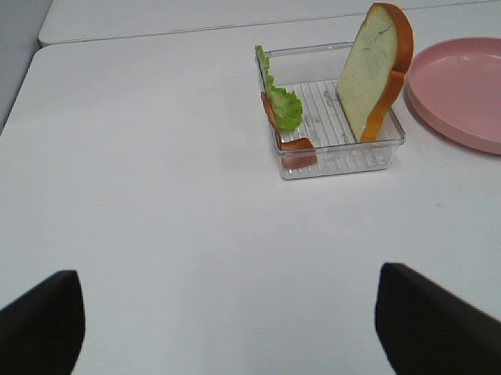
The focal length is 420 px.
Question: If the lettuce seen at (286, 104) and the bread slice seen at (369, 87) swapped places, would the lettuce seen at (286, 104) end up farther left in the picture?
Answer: no

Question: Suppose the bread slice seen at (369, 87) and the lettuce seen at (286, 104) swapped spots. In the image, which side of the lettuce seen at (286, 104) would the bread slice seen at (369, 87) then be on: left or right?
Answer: left

